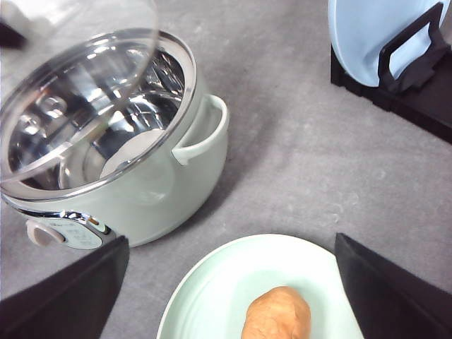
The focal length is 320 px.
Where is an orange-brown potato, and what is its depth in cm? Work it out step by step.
Location: (276, 315)
Opposite edges: (246, 312), (310, 312)
Span in the image = 310 - 246 = 64 px
Physical span ≈ 5.2 cm
Distance from the camera = focal length · physical span / span in the image = 320 · 5.2 / 64 = 26.0 cm
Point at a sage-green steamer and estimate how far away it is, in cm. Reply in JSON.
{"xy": [163, 184], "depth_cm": 29.9}
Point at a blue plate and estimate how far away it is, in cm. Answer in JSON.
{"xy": [366, 35], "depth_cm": 38.0}
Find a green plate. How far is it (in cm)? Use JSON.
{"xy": [211, 297], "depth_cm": 32.0}
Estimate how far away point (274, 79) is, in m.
0.48
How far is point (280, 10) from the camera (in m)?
0.58
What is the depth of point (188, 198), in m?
0.34
